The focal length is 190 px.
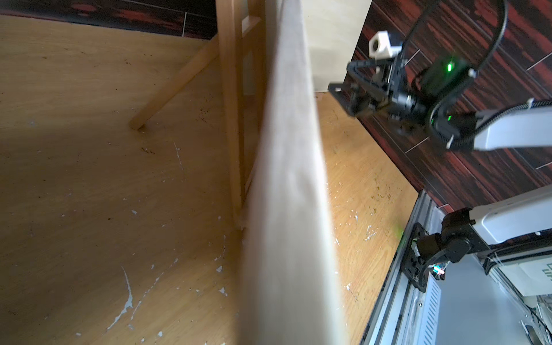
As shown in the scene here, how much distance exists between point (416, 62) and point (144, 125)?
29.74 inches

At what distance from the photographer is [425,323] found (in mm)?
386

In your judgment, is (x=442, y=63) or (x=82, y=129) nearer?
(x=82, y=129)

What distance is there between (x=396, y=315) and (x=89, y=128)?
0.59 meters

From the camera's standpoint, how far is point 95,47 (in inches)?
13.56

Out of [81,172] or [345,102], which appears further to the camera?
[345,102]

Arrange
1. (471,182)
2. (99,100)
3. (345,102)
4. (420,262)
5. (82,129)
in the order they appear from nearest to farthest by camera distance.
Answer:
1. (82,129)
2. (99,100)
3. (345,102)
4. (420,262)
5. (471,182)

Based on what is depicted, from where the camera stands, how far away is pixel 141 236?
0.24 meters

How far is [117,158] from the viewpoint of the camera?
0.27 meters

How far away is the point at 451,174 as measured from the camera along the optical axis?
654mm

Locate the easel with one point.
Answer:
(229,89)

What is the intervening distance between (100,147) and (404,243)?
65.5 centimetres

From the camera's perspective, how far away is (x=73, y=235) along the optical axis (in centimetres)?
21.3

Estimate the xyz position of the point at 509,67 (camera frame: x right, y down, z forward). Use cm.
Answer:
(58.2, -25.9, 49.6)

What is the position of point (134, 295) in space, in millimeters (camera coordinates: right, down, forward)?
(-164, 125, 214)

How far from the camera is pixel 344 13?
0.49 m

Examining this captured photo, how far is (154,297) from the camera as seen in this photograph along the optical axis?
8.70 inches

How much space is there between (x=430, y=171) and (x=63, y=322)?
903 mm
